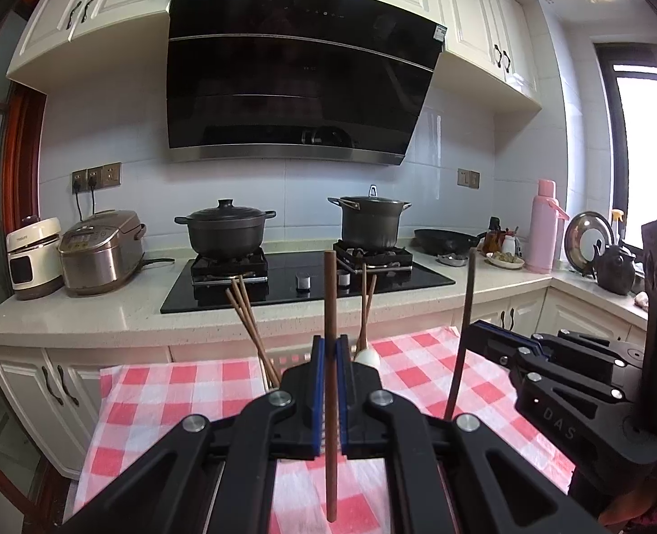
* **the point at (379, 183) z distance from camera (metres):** 1.171
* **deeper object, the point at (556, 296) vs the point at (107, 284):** point at (556, 296)
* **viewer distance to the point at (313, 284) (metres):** 0.726
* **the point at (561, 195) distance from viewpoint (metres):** 0.956
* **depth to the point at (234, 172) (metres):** 0.972
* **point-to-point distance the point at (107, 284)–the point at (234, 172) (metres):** 0.611
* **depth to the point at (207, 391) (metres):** 0.440
